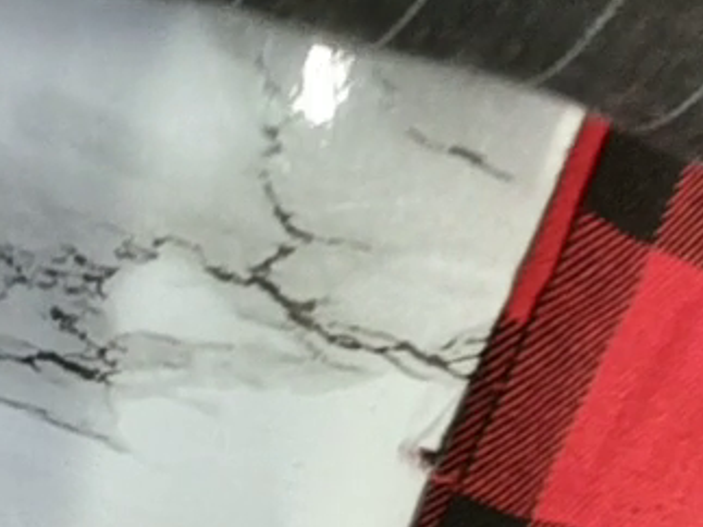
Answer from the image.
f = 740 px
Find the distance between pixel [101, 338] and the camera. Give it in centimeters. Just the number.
8
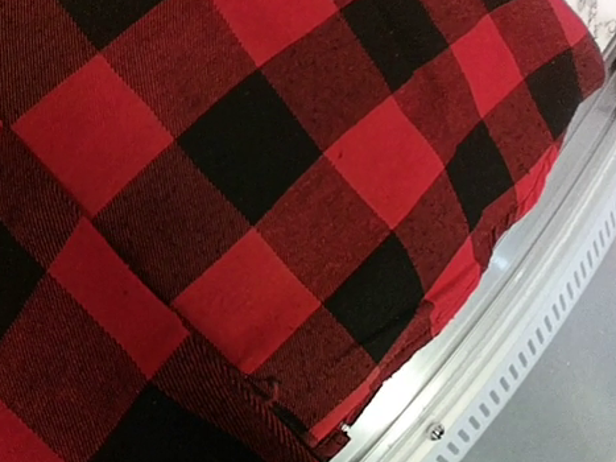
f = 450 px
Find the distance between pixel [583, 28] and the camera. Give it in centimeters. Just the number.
20
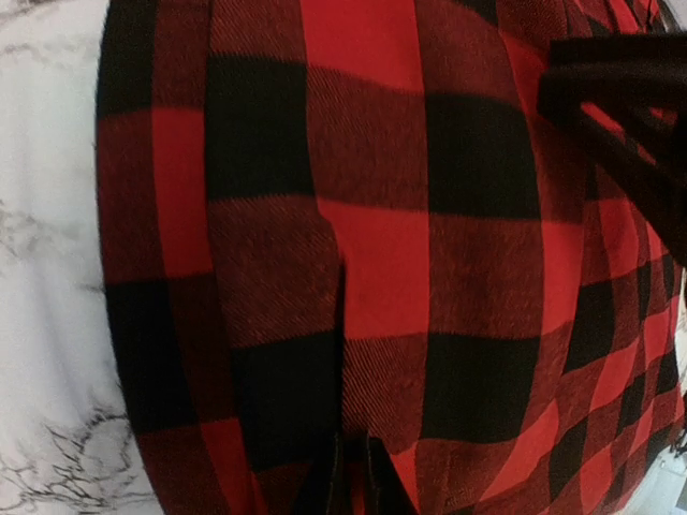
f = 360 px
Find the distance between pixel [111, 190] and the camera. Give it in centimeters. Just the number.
7
